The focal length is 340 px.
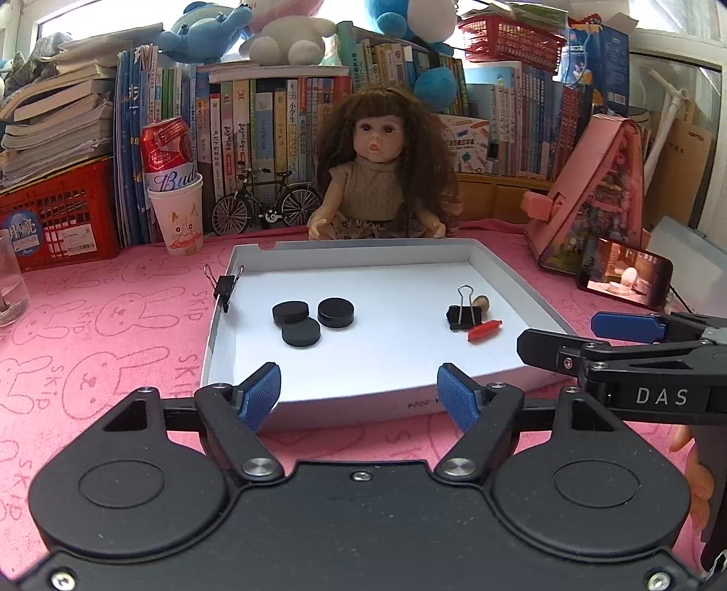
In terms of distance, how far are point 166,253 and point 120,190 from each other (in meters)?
0.130

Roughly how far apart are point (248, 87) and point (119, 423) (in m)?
0.493

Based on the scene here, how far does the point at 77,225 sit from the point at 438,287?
527 mm

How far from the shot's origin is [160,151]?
1.101 feet

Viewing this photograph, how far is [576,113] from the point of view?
0.565m

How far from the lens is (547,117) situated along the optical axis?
0.571 metres

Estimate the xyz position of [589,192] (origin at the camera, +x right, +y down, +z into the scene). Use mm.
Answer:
(313, -129, 378)

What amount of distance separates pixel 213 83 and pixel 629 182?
24.44 inches

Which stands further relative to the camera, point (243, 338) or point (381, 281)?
point (381, 281)

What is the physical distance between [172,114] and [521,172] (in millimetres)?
639

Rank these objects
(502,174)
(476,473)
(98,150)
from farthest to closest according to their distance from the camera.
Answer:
(502,174) → (98,150) → (476,473)

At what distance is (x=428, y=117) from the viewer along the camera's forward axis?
0.391 metres

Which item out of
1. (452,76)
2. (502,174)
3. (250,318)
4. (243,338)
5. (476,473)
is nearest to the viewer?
(476,473)

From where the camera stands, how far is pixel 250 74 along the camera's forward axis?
404mm

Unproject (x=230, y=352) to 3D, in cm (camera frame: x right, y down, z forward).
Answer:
(-10.7, 5.3, 25.9)

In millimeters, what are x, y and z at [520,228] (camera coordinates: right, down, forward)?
(290, -106, 567)

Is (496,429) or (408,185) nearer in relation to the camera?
(496,429)

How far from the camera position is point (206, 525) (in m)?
0.041

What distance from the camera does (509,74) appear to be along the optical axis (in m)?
0.491

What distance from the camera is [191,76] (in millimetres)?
373

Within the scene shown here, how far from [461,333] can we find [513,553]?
0.943ft

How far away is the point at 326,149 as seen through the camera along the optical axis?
43.4cm

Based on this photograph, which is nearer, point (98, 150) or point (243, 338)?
point (243, 338)
